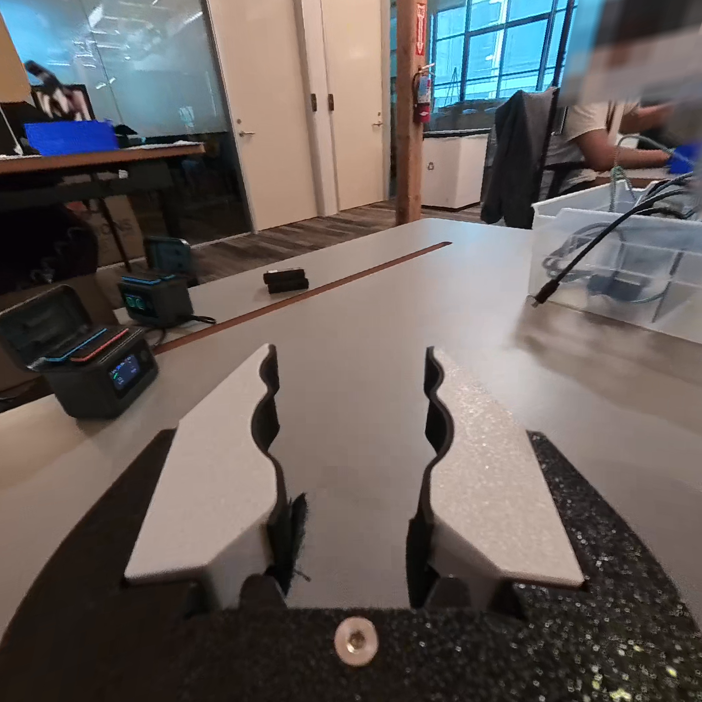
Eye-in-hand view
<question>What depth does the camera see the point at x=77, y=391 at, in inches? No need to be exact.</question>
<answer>I'd estimate 11 in.</answer>
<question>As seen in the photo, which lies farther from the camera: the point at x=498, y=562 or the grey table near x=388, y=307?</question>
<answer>The farther one is the grey table near x=388, y=307.</answer>
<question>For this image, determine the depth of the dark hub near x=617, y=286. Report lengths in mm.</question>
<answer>Around 379 mm.</answer>
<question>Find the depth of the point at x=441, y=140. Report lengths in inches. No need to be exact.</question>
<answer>Roughly 170 in.</answer>
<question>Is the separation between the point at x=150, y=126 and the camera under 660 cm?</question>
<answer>yes</answer>
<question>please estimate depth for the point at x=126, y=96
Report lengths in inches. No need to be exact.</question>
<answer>125 in, roughly.</answer>
